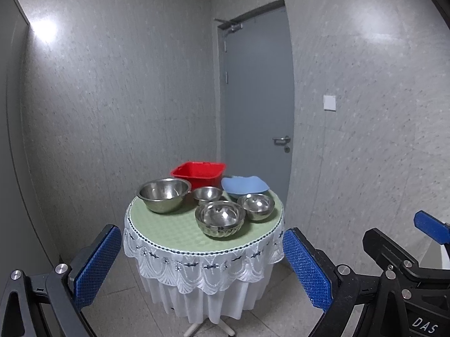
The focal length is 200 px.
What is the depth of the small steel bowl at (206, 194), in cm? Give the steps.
Real size ≈ 14.5 cm
Opposite edges: (193, 198), (221, 191)
Size in pixels = √((221 - 193)² + (198 - 191)²) = 29 px
Depth = focal length × real size / size in pixels = 200 × 14.5 / 29 = 100.0 cm
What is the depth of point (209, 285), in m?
0.65
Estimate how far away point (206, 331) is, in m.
1.09
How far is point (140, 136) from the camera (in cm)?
193.3
